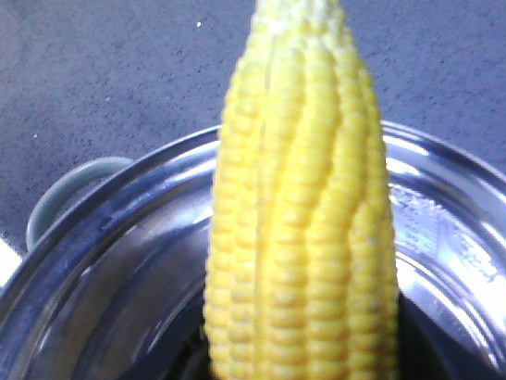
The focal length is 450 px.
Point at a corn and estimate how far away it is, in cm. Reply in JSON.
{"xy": [301, 308], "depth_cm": 8.2}
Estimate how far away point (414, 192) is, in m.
0.198
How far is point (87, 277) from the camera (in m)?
0.209
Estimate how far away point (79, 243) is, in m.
0.206
